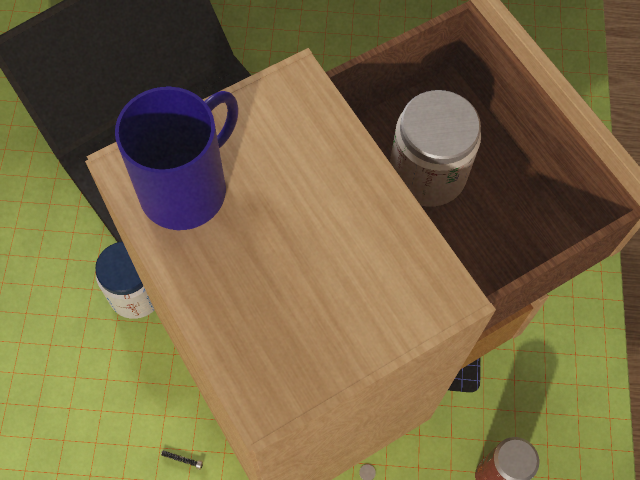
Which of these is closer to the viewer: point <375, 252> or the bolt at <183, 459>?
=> Pretty sure it's point <375, 252>.
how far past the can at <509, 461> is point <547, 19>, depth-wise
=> 419mm more distance.
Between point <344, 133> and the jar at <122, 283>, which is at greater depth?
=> The jar at <122, 283> is deeper.
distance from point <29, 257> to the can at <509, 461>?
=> Best guess: 716mm.
